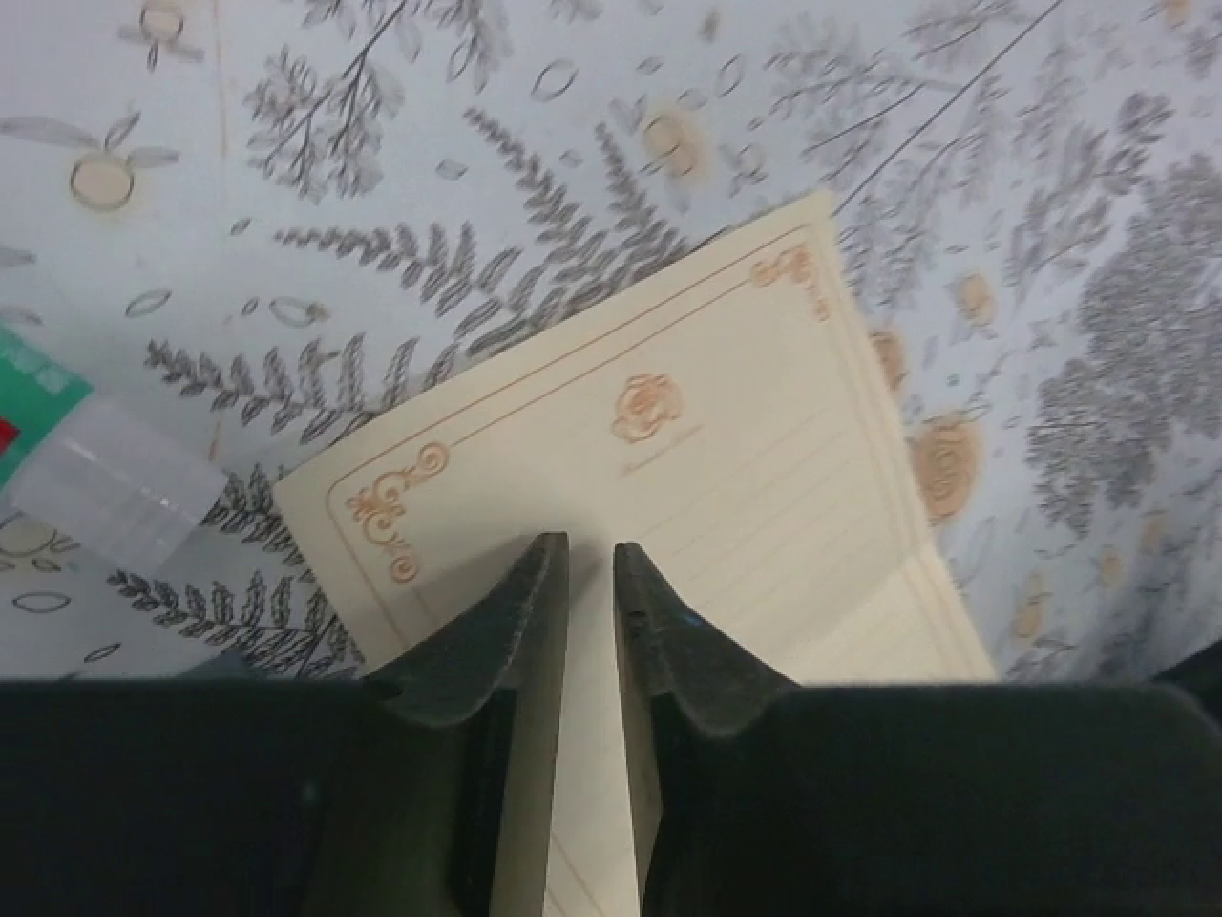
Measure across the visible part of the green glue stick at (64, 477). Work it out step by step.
Physical span ≈ 1.9 cm
Edges: (38, 518), (114, 404)
Apparent span = √((114 − 38)² + (518 − 404)²) = 137 px
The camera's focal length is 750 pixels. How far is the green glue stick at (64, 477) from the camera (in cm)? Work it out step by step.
Distance from the camera = focal length × physical span ÷ apparent span = 750 × 1.9 ÷ 137 = 10.4 cm
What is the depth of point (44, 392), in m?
0.100
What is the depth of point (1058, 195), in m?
0.230
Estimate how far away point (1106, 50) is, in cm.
23.5
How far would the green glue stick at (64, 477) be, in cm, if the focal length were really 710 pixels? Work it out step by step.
Distance from the camera = focal length × physical span ÷ apparent span = 710 × 1.9 ÷ 137 = 9.8 cm
